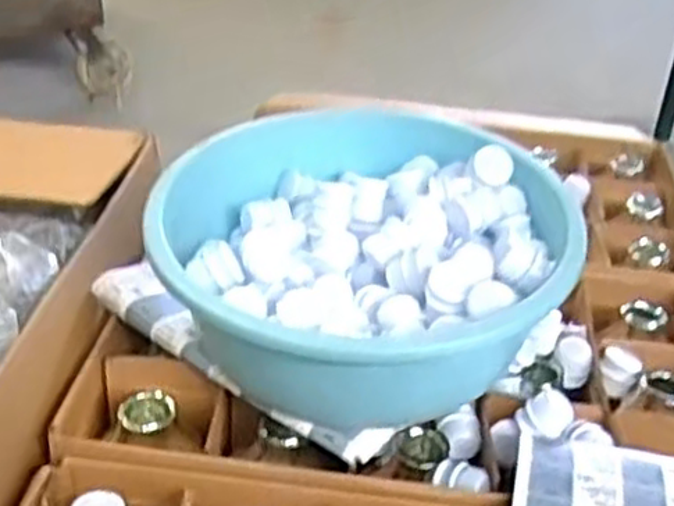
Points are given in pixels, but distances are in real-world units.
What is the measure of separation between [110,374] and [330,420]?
216 millimetres

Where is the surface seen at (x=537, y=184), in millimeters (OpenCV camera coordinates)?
(178, -61, 814)

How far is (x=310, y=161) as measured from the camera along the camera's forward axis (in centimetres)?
92.5

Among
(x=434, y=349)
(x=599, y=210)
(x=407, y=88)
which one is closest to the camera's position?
(x=434, y=349)

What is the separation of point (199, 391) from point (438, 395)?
21.7 cm

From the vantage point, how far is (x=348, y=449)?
0.736 meters

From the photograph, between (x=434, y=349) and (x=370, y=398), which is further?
(x=370, y=398)

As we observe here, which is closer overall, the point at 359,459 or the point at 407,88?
the point at 359,459

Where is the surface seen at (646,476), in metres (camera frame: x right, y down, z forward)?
(0.245, 0.177, 0.723)

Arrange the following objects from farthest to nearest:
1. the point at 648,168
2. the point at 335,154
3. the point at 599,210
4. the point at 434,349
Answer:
the point at 648,168 > the point at 599,210 > the point at 335,154 > the point at 434,349

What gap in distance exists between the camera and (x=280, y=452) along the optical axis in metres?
0.768

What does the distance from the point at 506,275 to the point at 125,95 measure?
1456mm

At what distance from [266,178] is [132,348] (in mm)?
207

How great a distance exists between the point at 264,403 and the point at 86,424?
0.166 m

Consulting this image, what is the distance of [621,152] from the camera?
1.273 meters

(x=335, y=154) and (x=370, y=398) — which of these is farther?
(x=335, y=154)

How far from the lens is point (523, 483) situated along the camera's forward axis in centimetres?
70.0

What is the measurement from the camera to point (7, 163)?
3.249 feet

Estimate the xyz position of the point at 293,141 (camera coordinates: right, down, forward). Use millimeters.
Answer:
(-43, -111, 913)

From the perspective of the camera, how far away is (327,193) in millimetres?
842

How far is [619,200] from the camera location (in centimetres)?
115.6

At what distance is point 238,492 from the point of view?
0.713 m

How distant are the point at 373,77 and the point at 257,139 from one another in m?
1.969
